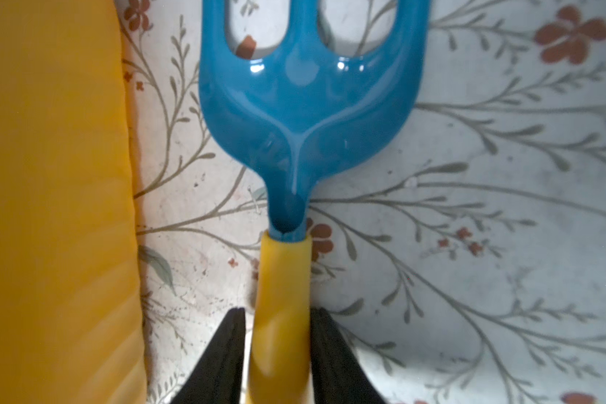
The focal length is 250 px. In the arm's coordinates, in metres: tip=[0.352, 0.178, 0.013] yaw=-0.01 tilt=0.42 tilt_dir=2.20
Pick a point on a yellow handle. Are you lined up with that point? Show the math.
Yellow handle: pixel (279, 361)
Where the gripper would land: (282, 322)
Gap right in the image ≈ 0.003 m
Gap up in the image ≈ -0.003 m
Image right, in the arm's axes = (cos(yaw), sin(yaw)) = (cos(-0.01), sin(-0.01)) = (1.000, -0.010)
Image up, in the arm's axes = (-sin(yaw), cos(yaw)) = (0.010, 1.000)
Move = gap right · image right + gap up · image up = 0.003 · (1.000, -0.010) + (-0.003) · (0.010, 1.000) = (0.003, -0.003) m
Target = tip + move = (0.352, 0.178) + (0.003, -0.003) = (0.355, 0.175) m
Distance to move = √(0.003² + (-0.003)²) = 0.004 m
Lined up (within 0.02 m)? 0.004 < 0.02, so yes
